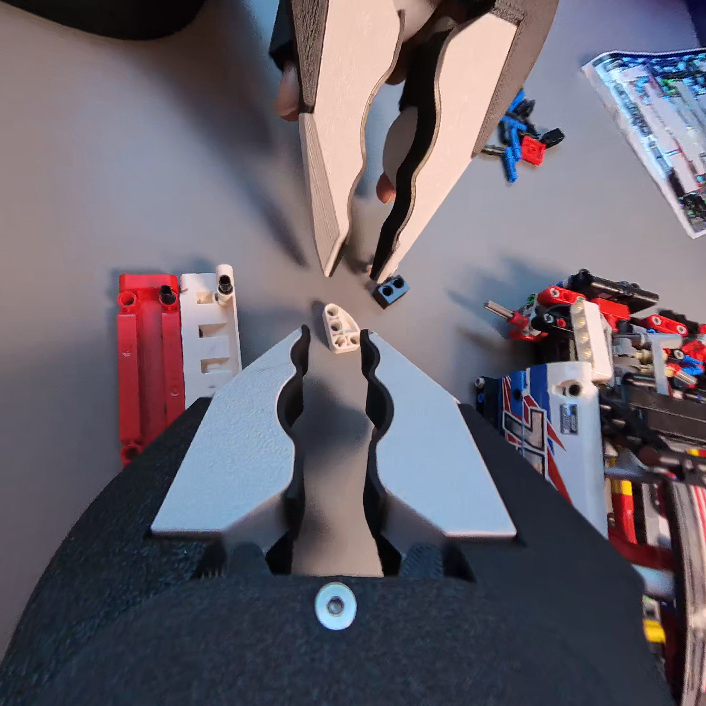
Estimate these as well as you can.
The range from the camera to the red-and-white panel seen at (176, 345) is 145 mm.
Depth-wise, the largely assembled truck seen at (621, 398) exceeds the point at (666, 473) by 24 mm.
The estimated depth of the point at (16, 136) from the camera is 159 mm.
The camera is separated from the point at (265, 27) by 221 mm.
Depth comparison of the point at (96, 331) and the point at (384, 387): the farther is the point at (96, 331).
